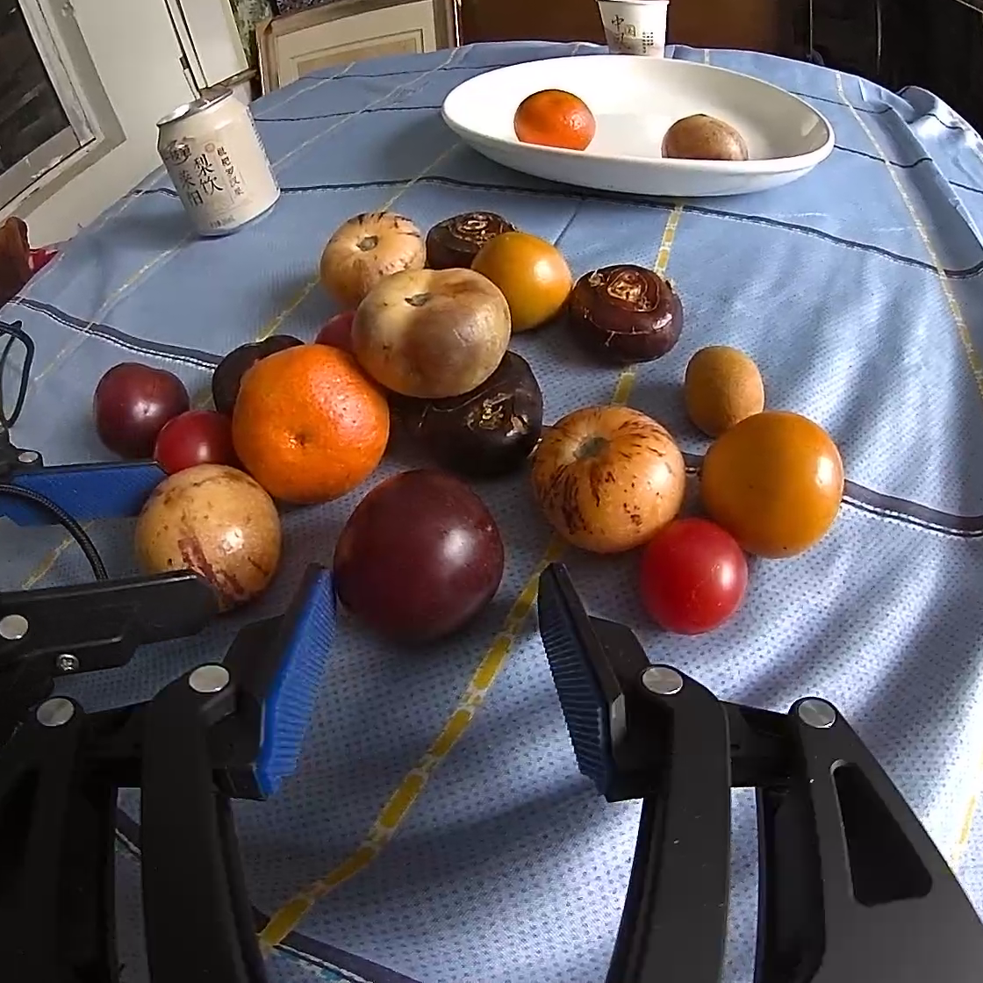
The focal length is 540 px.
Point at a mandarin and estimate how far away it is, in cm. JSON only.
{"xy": [311, 426], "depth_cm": 14.3}
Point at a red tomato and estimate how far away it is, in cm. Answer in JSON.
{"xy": [696, 564], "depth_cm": 11.1}
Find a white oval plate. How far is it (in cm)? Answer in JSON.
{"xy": [633, 97], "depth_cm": 34.7}
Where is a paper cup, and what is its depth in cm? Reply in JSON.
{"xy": [633, 22], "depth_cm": 37.3}
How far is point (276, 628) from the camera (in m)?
0.093
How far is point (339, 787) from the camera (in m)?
0.104
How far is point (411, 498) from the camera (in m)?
0.120
